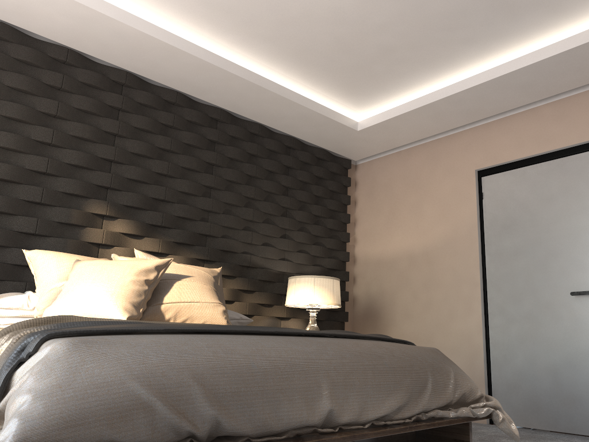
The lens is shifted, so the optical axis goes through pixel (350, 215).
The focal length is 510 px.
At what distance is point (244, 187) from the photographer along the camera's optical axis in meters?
4.35

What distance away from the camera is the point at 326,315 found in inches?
190

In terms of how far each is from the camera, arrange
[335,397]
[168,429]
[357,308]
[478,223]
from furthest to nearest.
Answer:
[357,308], [478,223], [335,397], [168,429]

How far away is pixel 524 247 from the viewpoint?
4056 millimetres

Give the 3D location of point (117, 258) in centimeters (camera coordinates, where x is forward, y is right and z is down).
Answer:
(281, -129, 24)

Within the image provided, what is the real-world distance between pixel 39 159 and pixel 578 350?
3.86m

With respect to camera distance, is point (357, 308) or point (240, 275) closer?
point (240, 275)

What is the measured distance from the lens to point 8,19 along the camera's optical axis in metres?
3.17

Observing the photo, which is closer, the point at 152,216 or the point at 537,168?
the point at 152,216

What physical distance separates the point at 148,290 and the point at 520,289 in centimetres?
279

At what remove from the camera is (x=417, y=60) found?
12.7 ft

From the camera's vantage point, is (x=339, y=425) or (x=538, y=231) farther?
(x=538, y=231)

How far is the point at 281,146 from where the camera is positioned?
4718 mm

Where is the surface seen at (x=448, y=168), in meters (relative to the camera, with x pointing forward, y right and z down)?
(4.67, 0.91, -0.44)

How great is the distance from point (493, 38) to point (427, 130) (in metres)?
1.22

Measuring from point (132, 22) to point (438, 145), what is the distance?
2788 millimetres

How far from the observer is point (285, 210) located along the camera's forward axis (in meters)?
4.67

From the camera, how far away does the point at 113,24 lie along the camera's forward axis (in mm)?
3197

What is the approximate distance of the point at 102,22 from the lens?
3176 millimetres

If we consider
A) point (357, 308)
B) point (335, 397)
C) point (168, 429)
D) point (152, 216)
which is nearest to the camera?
point (168, 429)

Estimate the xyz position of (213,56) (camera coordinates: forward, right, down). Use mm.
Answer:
(3637, -984, -1144)

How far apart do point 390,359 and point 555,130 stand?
2.71 m

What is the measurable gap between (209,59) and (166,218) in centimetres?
120
